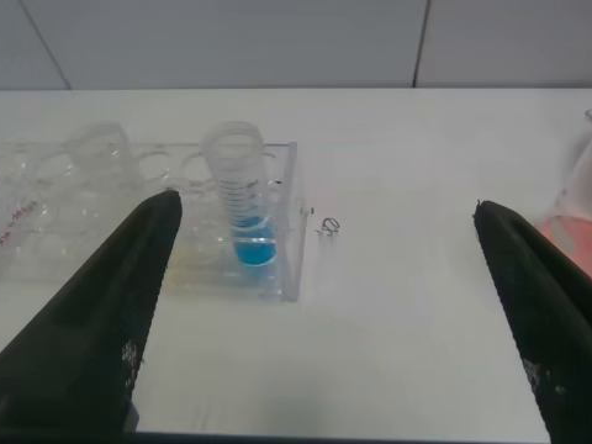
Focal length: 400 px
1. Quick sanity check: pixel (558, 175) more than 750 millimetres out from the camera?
No.
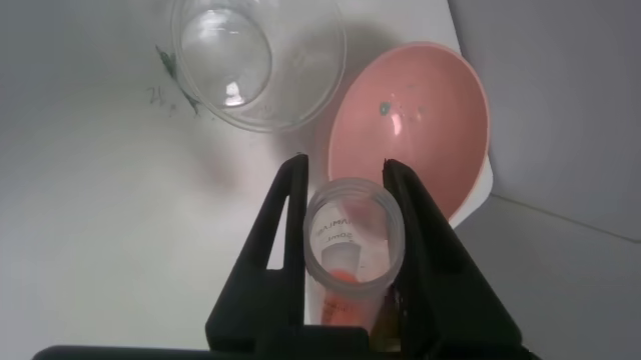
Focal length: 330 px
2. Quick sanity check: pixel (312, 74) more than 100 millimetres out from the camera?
Yes.
